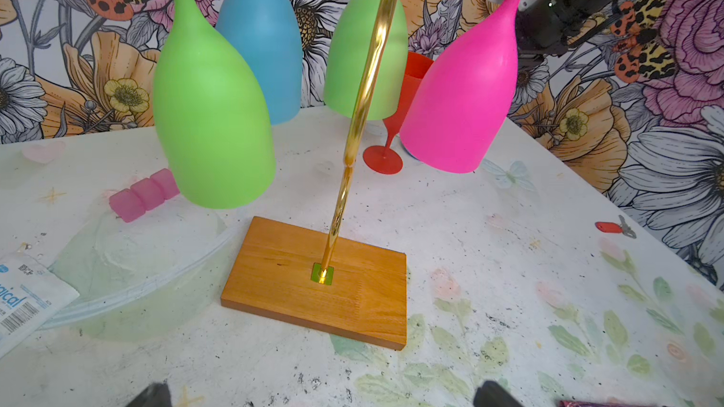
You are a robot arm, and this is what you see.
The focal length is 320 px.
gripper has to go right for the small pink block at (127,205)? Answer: No.
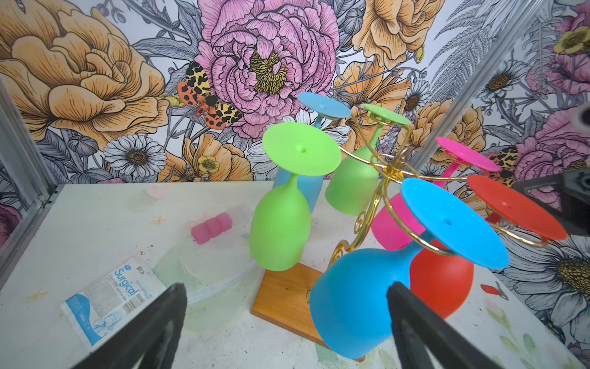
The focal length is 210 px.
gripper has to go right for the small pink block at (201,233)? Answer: No.
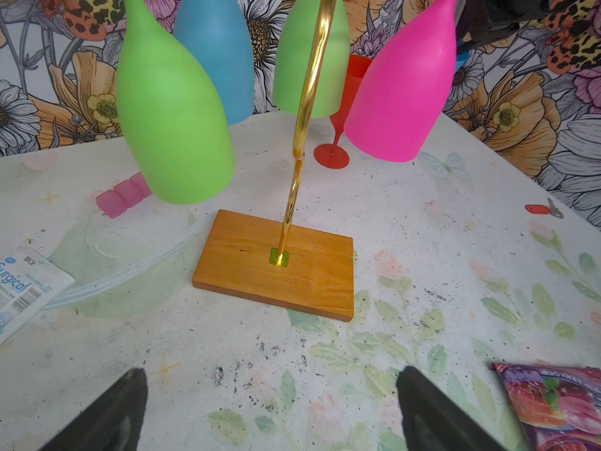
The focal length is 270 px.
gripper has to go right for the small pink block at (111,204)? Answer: No.
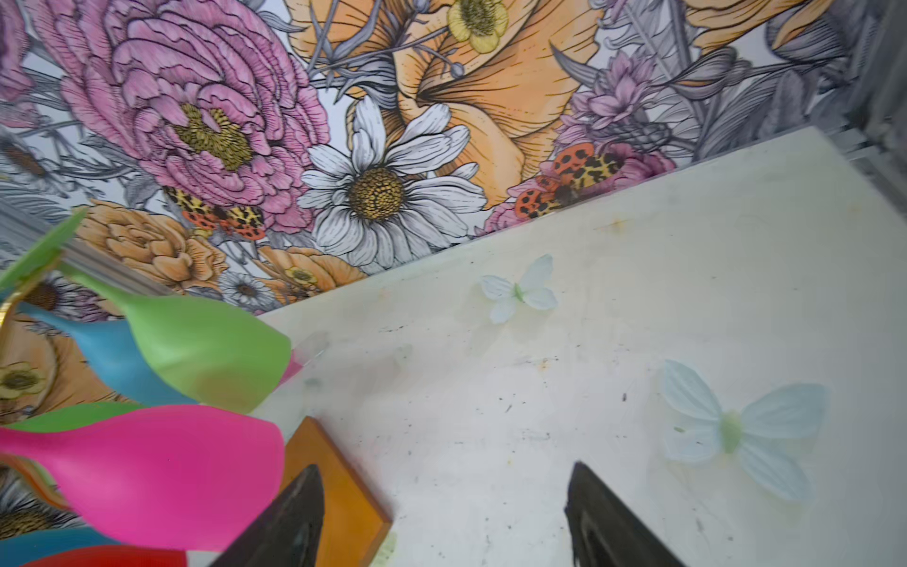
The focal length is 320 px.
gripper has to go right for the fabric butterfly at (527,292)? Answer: Yes.
